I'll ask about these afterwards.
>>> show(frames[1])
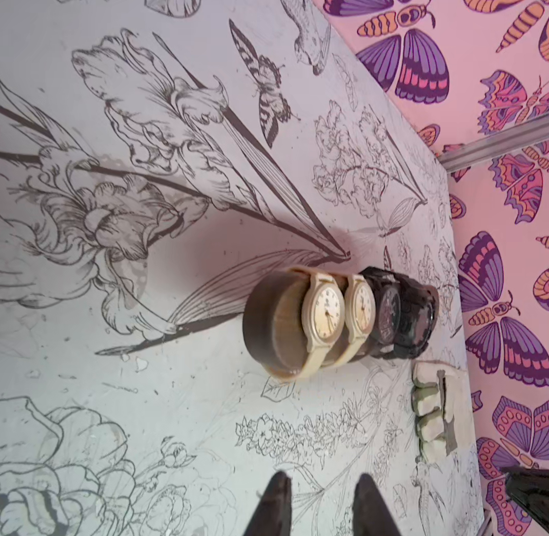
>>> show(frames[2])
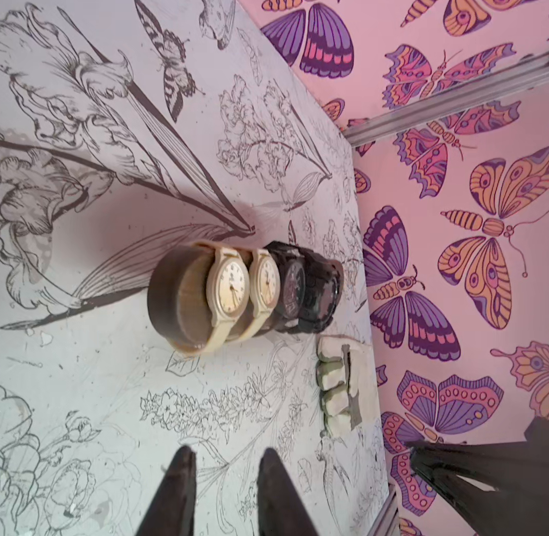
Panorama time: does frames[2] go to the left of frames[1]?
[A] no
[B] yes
A
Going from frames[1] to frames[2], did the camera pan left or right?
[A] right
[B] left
A
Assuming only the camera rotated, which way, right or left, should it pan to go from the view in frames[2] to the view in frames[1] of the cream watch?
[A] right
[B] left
B
